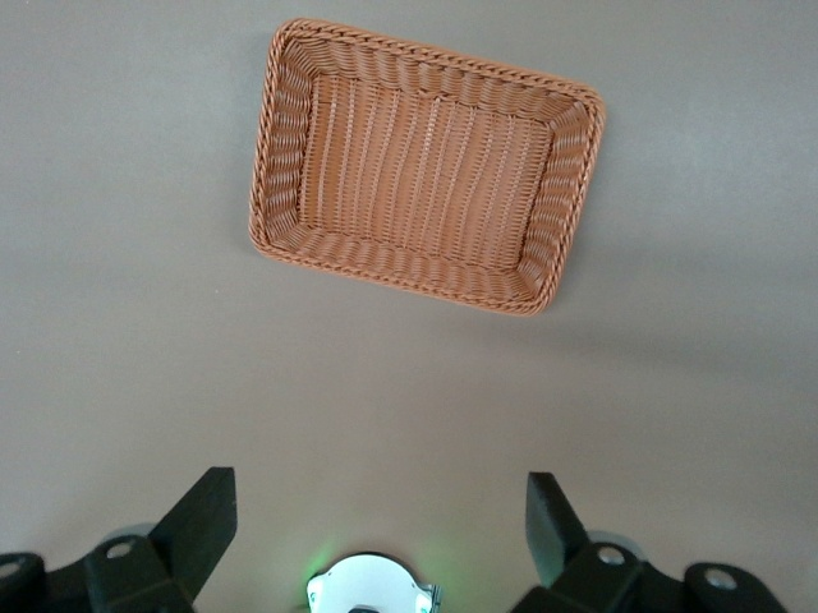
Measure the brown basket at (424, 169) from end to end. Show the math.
Real span ~ 34.2 cm
Edge pixels: (259, 130), (580, 206)
Span in the image = sqrt((580 - 259)**2 + (206 - 130)**2) = 330 px
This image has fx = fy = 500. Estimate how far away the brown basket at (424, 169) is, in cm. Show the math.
Distance from the camera = focal length * real span / span in the image = 500 * 34.2 / 330 = 51.8 cm
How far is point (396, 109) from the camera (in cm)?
55.2
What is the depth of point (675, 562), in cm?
70.7
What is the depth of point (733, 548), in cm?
69.7
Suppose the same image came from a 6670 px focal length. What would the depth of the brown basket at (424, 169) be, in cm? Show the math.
Distance from the camera = focal length * real span / span in the image = 6670 * 34.2 / 330 = 691.3 cm
